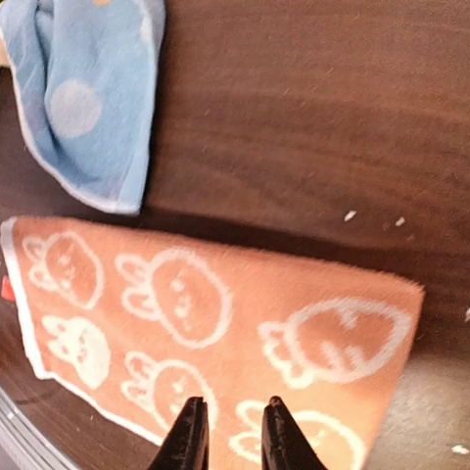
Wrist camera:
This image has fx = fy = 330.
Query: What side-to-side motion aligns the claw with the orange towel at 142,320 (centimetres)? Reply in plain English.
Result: The horizontal offset in the image from the tool tip to the orange towel at 142,320 is 5 centimetres to the left.
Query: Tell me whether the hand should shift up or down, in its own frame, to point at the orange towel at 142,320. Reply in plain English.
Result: In the gripper's frame, pointing straight at the orange towel at 142,320 requires the gripper to move down.
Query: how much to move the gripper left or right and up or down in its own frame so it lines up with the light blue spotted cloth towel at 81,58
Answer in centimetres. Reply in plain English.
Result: Aligning the claw with the light blue spotted cloth towel at 81,58 in the gripper's frame takes 10 centimetres to the left and 12 centimetres up.
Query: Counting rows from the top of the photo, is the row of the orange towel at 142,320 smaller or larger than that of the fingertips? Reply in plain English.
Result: The row number is smaller for the orange towel at 142,320.
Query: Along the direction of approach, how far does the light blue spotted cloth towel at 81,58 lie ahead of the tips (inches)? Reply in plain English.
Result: Along the gripper's pointing direction, the light blue spotted cloth towel at 81,58 lies ahead of the fingertips by 6 inches.
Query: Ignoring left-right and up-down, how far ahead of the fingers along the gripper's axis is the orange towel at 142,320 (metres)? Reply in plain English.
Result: Along where the gripper points, the separation between its tips and the orange towel at 142,320 is 0.07 metres.
